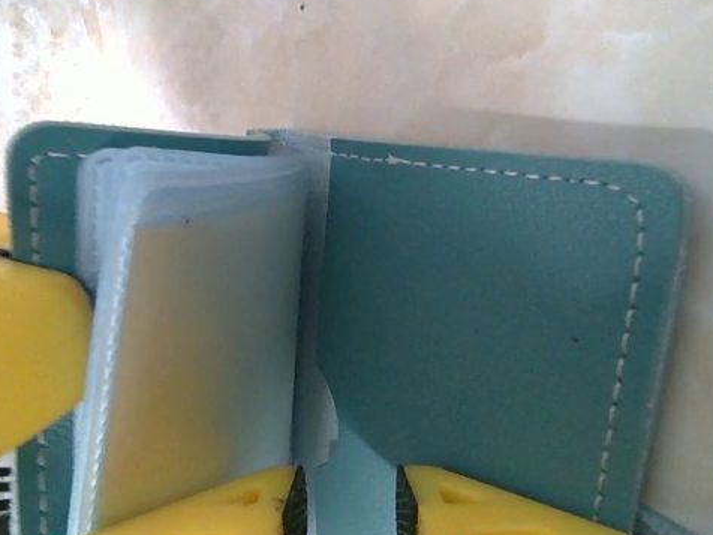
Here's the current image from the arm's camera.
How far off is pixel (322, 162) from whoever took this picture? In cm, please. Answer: 10.2 cm
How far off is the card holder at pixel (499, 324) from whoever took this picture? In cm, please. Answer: 7.9 cm
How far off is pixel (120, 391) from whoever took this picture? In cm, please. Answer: 7.1 cm
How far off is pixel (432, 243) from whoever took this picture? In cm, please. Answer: 8.6 cm
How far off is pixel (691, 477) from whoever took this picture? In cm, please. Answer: 6.8 cm
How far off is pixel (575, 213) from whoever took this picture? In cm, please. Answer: 7.0 cm
